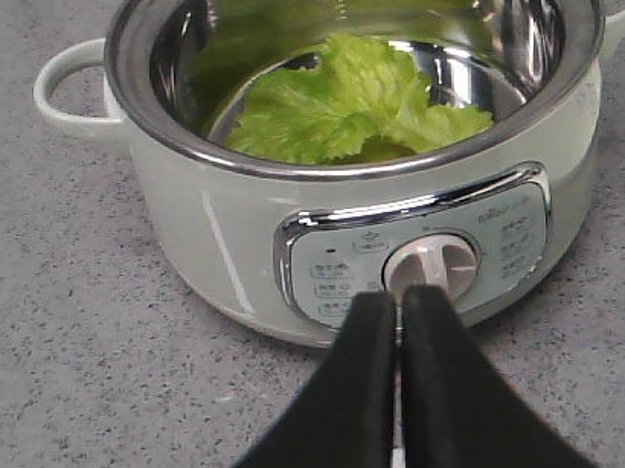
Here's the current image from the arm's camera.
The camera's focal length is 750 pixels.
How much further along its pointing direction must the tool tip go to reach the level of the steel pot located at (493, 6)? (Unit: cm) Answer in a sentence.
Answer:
The gripper's remaining advance to be level with the steel pot located at (493, 6) is 33.4 centimeters.
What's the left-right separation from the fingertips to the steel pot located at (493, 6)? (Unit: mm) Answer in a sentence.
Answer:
The lateral move that lines the hand up with the steel pot located at (493, 6) is 64 millimeters right.
